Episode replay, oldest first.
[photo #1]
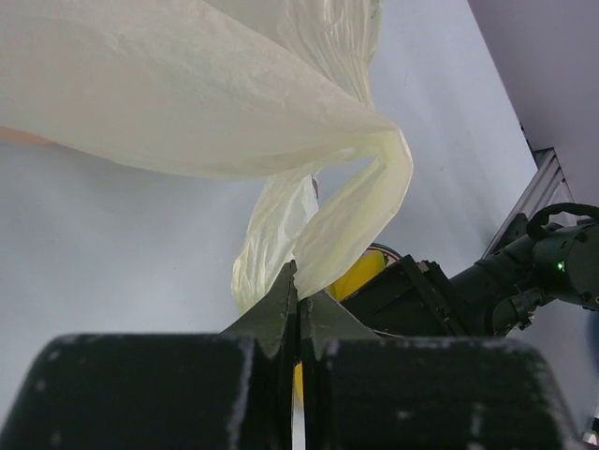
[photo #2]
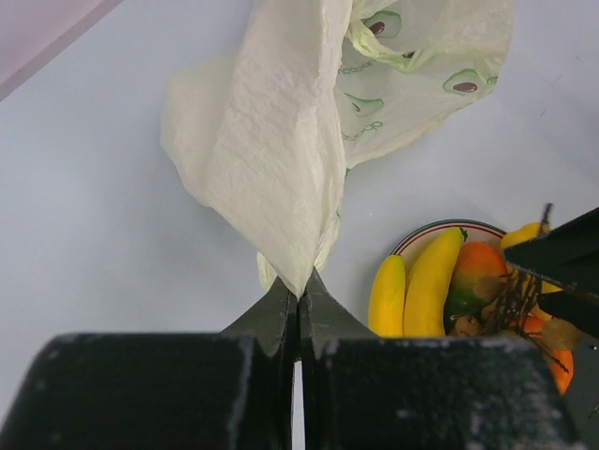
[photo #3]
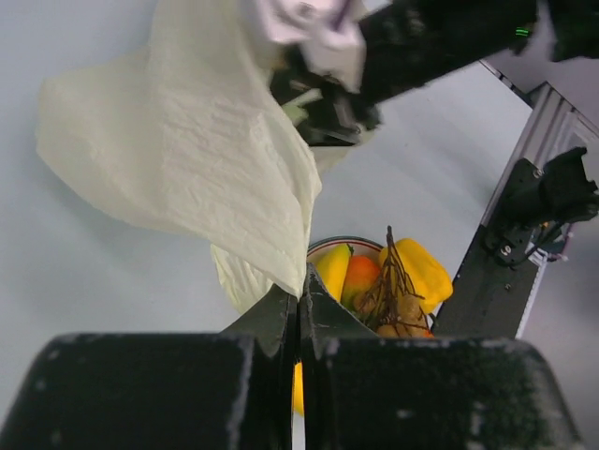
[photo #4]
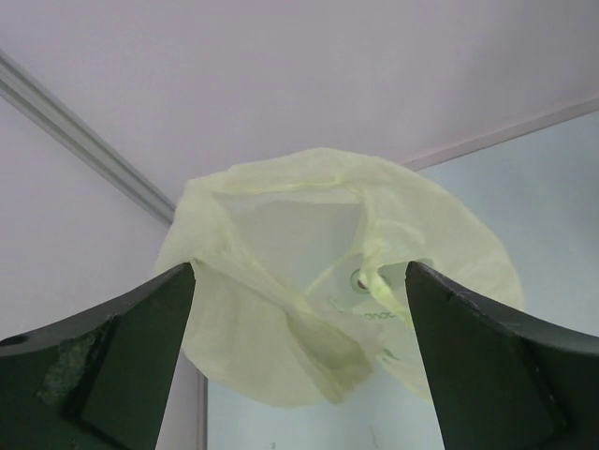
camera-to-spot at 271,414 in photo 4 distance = 0.52 metres
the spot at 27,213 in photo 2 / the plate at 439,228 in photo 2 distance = 0.47 metres
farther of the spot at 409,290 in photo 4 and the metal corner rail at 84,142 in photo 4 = The metal corner rail at 84,142 in photo 4
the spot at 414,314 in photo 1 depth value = 0.29 metres
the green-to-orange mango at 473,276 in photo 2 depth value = 0.35 metres
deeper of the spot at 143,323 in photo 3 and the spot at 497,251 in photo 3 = The spot at 497,251 in photo 3
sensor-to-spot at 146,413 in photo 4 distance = 0.10 metres
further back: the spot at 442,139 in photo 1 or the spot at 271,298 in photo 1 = The spot at 442,139 in photo 1
